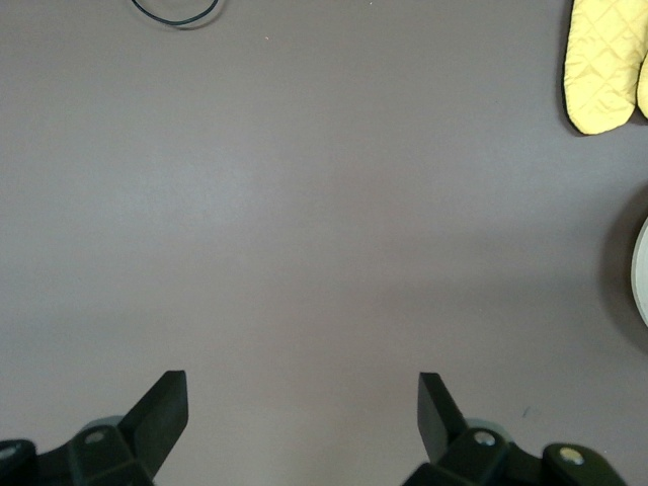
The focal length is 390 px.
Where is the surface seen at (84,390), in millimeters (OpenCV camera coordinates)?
(-386, 228, 619)

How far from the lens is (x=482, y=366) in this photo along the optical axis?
59.5 centimetres

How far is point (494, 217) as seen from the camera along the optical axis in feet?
1.883

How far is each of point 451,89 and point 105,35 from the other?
1.663 ft

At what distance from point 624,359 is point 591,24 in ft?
1.588

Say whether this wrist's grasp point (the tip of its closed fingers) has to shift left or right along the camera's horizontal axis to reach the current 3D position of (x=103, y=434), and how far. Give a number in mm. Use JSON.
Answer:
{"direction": "left", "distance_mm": 52}

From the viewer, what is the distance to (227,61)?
56.5cm

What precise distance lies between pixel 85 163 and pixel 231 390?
410mm

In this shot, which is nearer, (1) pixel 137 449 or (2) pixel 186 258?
(1) pixel 137 449

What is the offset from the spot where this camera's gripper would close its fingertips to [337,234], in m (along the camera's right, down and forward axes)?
(0.026, -0.081, 0.418)

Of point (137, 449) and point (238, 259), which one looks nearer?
point (137, 449)

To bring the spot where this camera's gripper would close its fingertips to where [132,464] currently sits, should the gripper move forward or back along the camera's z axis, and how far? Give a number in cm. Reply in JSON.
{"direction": "back", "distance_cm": 7.3}

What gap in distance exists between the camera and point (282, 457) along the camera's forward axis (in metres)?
0.619

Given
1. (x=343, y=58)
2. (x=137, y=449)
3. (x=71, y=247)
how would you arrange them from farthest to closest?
(x=71, y=247), (x=343, y=58), (x=137, y=449)

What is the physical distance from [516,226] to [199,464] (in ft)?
2.020

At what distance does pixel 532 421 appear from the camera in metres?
0.601

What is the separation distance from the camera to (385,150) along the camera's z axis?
56.9 cm

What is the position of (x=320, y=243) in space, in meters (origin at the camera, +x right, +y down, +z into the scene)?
(-0.010, -0.006, 0.584)

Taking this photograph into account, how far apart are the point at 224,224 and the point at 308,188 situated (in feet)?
0.447

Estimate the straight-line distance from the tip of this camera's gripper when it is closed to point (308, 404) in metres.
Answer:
0.481

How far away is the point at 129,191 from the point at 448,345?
0.534 meters

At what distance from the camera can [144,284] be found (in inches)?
23.60

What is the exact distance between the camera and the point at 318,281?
0.590 metres

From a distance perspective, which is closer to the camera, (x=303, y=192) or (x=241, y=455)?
(x=303, y=192)

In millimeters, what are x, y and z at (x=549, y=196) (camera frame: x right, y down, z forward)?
(324, -74, 569)

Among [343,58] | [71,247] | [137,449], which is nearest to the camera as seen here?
[137,449]

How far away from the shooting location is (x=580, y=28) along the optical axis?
1.739ft
